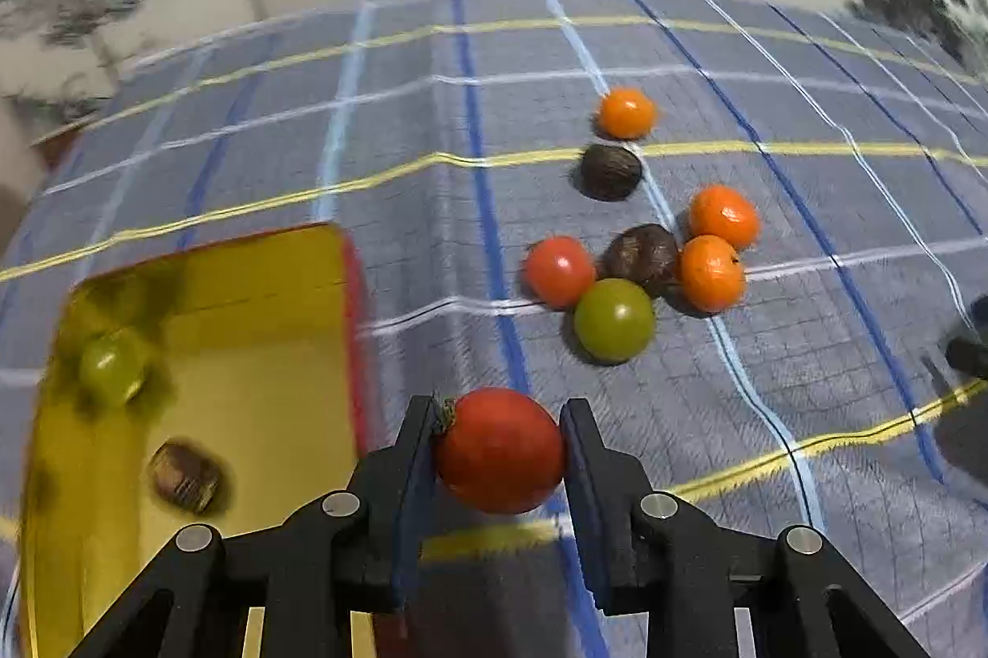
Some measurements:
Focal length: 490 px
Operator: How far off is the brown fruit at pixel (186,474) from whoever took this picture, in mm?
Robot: 173 mm
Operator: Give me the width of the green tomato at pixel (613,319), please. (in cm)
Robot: 3.7 cm
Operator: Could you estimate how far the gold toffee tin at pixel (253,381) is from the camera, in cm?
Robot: 22.2 cm
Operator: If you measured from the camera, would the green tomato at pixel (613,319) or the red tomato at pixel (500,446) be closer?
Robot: the red tomato
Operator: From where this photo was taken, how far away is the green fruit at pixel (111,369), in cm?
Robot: 19.4 cm
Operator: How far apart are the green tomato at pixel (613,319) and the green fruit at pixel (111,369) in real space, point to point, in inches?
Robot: 9.9 in
